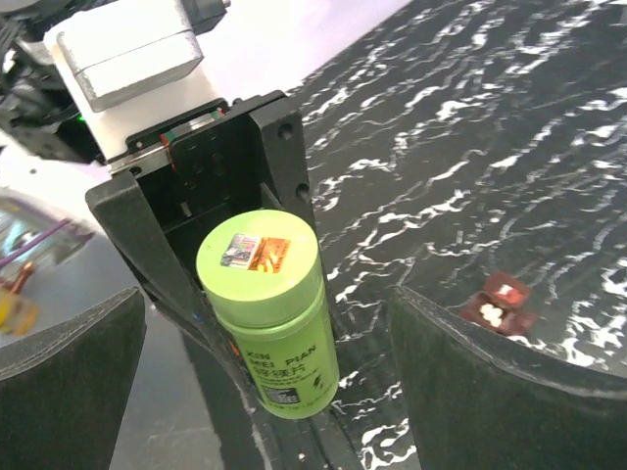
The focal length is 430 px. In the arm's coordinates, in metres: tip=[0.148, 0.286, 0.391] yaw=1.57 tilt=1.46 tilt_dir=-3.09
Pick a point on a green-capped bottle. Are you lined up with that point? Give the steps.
Green-capped bottle: at (257, 261)
Spot straight below the gripper: (278, 305)
Error right in the picture ≈ -0.006 m
Error up in the picture ≈ 0.017 m
Picture right, in the arm's axes = (cos(yaw), sin(yaw)) = (cos(1.57), sin(1.57)) = (0.001, 1.000)
Picture up, in the arm's axes = (-sin(yaw), cos(yaw)) = (-1.000, 0.001)
Move = error right × picture right + error up × picture up = -0.006 × (0.001, 1.000) + 0.017 × (-1.000, 0.001) = (-0.017, -0.006) m
Target = tip + move = (0.148, 0.286) + (-0.017, -0.006) = (0.131, 0.280) m
Length of the move = √((-0.017)² + (-0.006)²) = 0.018 m
Lined up (within 0.02 m)? 0.018 < 0.02, so yes
